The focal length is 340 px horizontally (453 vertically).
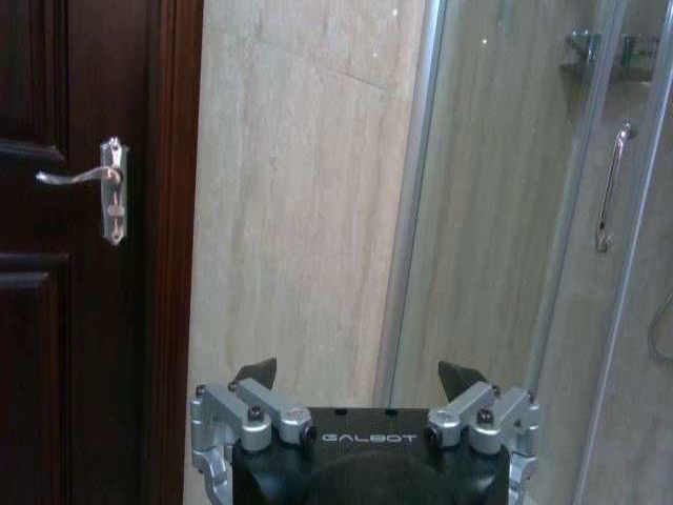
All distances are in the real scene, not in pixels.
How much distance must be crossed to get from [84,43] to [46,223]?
228 millimetres

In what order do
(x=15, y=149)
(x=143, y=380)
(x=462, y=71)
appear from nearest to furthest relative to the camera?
(x=15, y=149)
(x=143, y=380)
(x=462, y=71)

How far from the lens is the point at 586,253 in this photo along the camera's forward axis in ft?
1.794

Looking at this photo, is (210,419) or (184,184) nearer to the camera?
(210,419)

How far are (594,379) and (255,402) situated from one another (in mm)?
613

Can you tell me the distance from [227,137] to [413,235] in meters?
0.458

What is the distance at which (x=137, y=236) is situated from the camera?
0.615m

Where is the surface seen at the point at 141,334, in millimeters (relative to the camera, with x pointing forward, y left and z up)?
(629, 371, -109)

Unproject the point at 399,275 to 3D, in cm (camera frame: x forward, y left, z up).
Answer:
(84.9, -14.3, -3.6)

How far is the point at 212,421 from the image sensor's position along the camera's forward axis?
0.148 meters

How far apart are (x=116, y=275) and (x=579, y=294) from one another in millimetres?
798

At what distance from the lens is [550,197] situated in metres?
0.588

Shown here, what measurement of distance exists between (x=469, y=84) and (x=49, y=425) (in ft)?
3.100

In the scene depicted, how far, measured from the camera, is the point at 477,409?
0.131 meters

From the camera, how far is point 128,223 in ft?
1.999

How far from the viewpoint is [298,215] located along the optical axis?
2.299ft

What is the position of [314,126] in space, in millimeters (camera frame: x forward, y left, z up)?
(689, 53, 195)

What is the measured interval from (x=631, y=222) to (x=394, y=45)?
1.687ft

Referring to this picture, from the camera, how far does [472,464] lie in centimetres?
11.4

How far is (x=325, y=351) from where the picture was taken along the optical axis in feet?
2.627

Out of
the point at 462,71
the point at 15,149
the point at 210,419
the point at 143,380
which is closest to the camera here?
the point at 210,419

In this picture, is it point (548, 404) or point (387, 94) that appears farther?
point (387, 94)

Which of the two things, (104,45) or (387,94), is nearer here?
(104,45)
